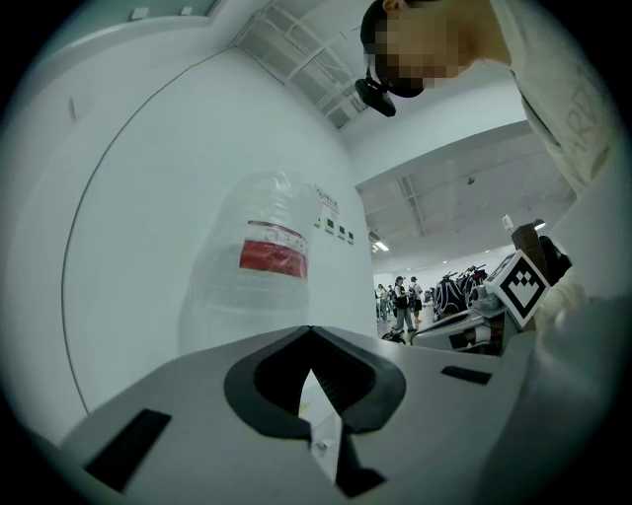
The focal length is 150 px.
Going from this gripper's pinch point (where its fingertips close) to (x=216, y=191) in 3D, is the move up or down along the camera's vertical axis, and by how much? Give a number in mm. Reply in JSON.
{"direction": "up", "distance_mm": 268}

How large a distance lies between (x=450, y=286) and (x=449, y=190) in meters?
3.367

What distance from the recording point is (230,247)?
26.5cm

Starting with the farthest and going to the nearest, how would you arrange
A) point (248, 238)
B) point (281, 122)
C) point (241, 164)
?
point (281, 122)
point (241, 164)
point (248, 238)

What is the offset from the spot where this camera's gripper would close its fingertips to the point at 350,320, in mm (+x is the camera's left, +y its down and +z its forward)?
(-213, 385, 793)

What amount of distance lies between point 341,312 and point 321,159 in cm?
116.7

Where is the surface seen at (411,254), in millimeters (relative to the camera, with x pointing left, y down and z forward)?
(-4018, 106, 5658)

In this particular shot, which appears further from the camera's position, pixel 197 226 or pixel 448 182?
pixel 448 182

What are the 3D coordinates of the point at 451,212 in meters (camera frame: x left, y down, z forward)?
(-4.700, -1.386, 4.010)

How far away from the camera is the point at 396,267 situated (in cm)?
606.2

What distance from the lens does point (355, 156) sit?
5.517 ft

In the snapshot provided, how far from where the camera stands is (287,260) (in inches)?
11.92

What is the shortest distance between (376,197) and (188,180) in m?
3.965

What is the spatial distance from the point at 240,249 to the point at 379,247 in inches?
227.67

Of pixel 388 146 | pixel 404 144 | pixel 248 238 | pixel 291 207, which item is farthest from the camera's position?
pixel 388 146

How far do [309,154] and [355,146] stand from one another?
117.5 cm

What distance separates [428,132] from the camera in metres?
1.053

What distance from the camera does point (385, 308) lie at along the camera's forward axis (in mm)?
5702

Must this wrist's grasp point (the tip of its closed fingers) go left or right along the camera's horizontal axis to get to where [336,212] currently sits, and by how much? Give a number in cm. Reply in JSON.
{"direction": "right", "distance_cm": 14.2}

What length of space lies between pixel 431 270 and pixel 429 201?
3.237 metres

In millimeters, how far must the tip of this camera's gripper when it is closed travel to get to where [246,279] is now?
195

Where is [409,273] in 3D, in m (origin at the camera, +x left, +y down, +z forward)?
(-4.164, 0.950, 5.982)

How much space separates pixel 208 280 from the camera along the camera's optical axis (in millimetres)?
258

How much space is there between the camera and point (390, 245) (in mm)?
6086

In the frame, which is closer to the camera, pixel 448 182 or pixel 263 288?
pixel 263 288

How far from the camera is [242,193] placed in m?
0.314

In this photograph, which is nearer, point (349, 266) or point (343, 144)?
point (349, 266)
